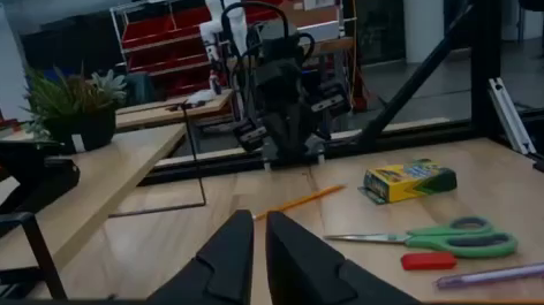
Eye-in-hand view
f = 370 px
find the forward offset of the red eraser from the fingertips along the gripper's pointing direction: Still 21.9 centimeters.
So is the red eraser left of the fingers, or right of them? The answer is right.
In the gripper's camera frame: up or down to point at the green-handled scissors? Should be down.
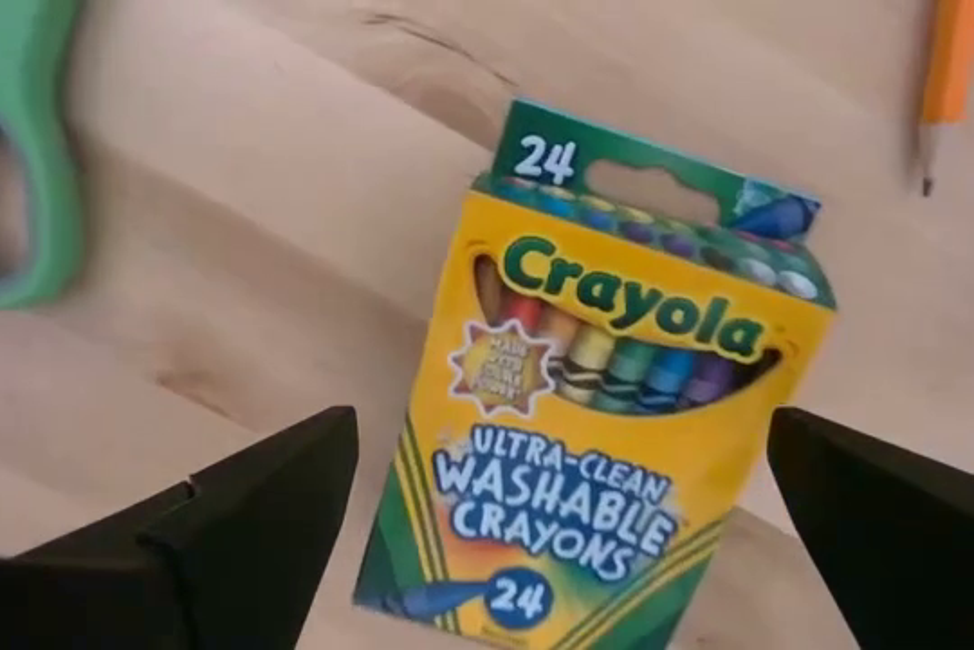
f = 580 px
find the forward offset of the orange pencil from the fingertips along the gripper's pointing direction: Still 2.5 centimeters.
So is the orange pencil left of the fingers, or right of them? The answer is right.
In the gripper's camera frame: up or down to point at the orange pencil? Should be up.
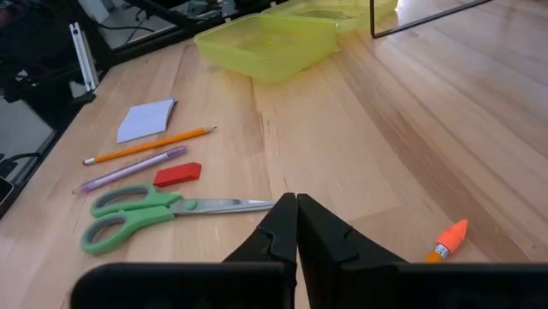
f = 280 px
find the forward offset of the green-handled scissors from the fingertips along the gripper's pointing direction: Still 12.7 centimeters.
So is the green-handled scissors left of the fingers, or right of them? The answer is left.
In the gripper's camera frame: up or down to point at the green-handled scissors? Should be down.
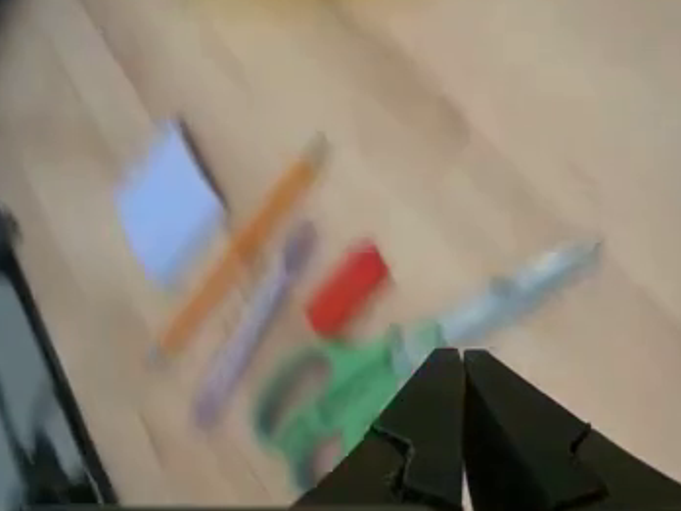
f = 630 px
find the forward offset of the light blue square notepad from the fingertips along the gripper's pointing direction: Still 27.9 centimeters.
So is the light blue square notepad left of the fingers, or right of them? The answer is left.
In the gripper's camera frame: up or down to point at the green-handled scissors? Should be down.
